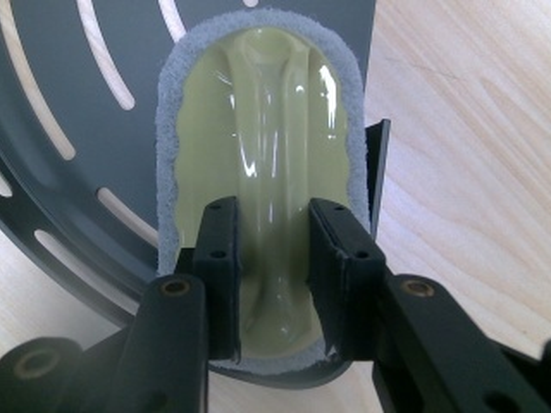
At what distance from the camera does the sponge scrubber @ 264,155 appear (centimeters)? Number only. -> 10.0
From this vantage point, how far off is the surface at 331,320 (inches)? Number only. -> 3.4
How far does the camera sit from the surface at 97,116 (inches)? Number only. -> 7.2
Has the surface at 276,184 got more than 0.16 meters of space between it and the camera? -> No.
